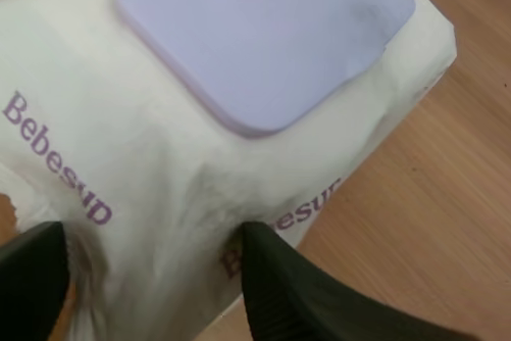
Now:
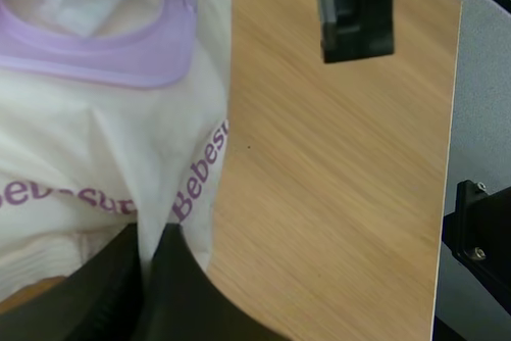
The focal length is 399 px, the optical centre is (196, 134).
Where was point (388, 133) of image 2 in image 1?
out of view
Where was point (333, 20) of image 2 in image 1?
moved
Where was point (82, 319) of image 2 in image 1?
on the gripper
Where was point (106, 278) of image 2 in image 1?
on the gripper
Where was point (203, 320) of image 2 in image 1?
on the gripper
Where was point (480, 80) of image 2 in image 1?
out of view
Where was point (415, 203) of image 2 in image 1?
out of view
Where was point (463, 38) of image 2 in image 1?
out of view
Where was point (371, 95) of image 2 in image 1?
out of view
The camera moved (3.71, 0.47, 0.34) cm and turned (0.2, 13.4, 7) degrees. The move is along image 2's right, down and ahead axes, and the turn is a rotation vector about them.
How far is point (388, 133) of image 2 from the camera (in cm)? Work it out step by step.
In image 1: out of view, so can't triangulate
Estimated depth ≈ 30.3 cm
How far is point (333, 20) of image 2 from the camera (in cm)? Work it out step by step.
In image 1: it moved, so can't triangulate
Estimated depth ≈ 10.7 cm
